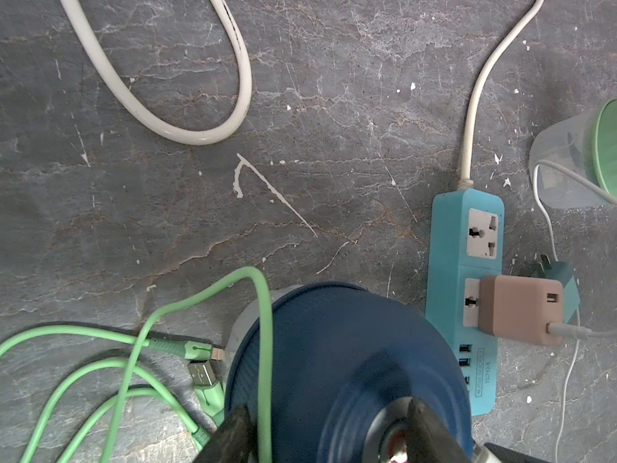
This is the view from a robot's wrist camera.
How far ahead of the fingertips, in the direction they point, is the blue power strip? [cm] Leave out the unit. 13.4
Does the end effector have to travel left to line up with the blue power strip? No.
